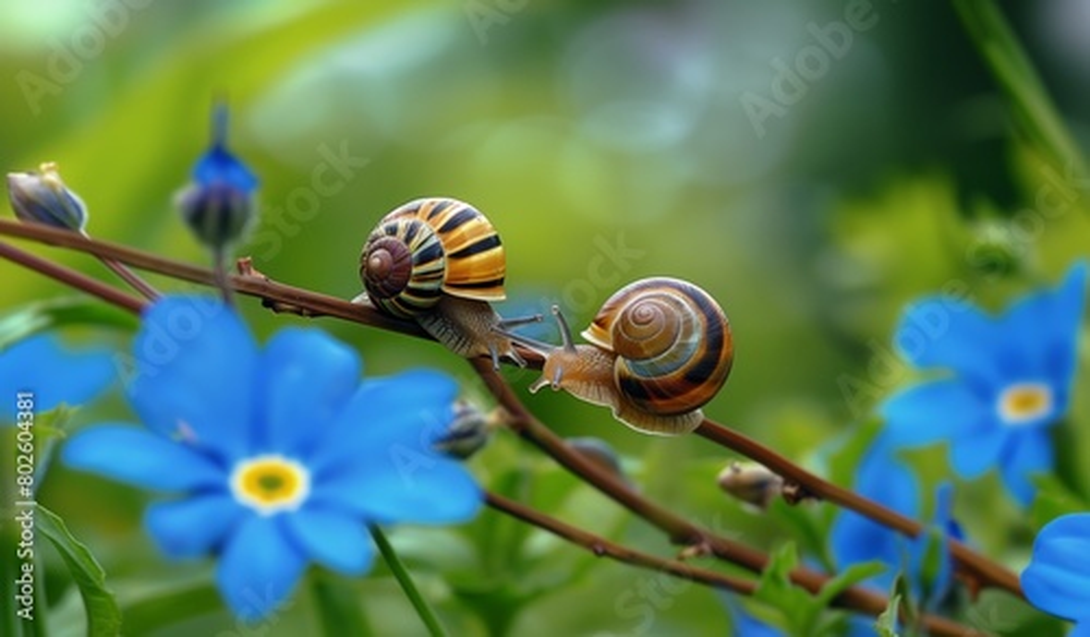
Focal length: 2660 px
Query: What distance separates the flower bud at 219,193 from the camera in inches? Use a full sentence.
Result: Along the camera's viewing axis, the flower bud at 219,193 is 13.7 inches out.
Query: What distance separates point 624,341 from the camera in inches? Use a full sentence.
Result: Along the camera's viewing axis, point 624,341 is 15.1 inches out.
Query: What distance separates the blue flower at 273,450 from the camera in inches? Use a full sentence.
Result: Along the camera's viewing axis, the blue flower at 273,450 is 14.2 inches out.
